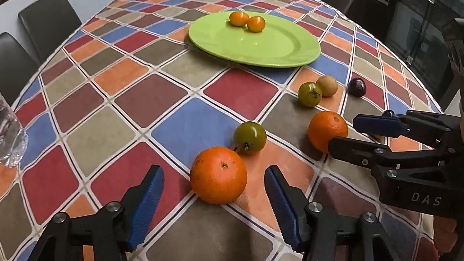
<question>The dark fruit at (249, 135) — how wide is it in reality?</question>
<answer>0.027 m</answer>
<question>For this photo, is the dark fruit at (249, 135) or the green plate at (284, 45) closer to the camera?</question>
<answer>the dark fruit</answer>
